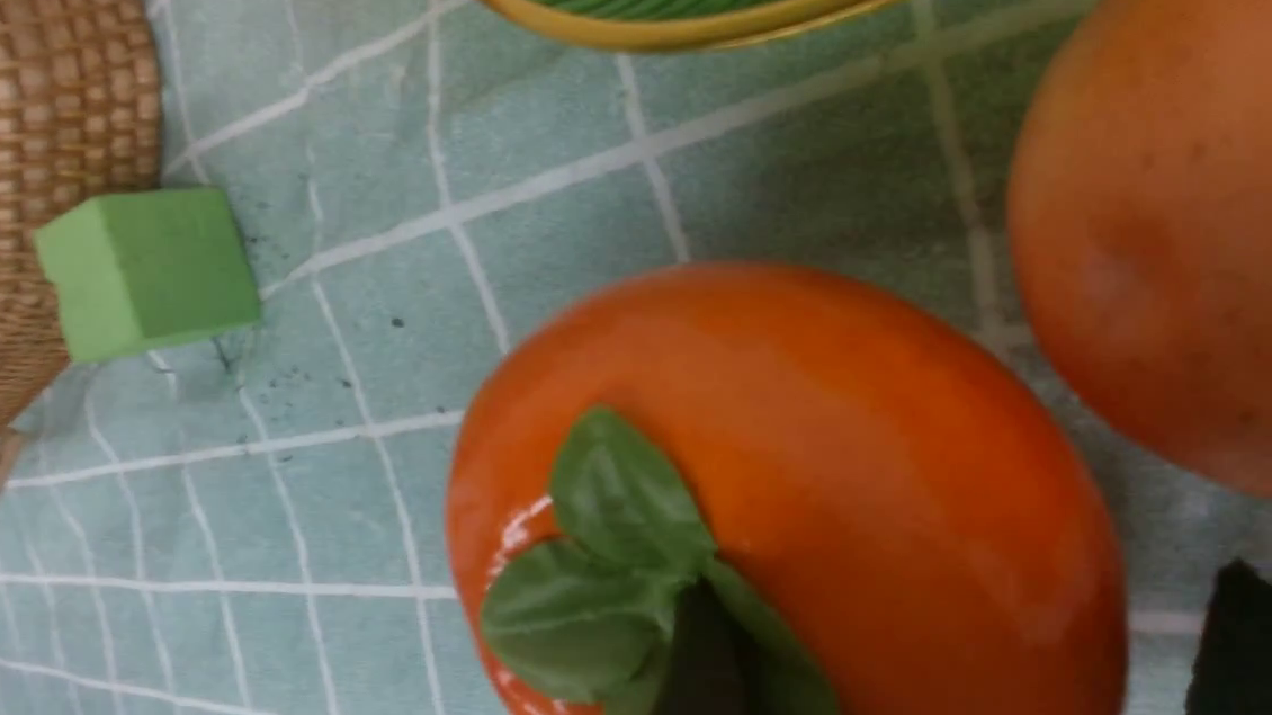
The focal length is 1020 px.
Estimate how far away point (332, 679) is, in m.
0.28
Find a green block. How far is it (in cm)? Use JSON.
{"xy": [139, 251], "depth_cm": 24.8}
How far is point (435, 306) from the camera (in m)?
0.23
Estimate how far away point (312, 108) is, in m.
0.24
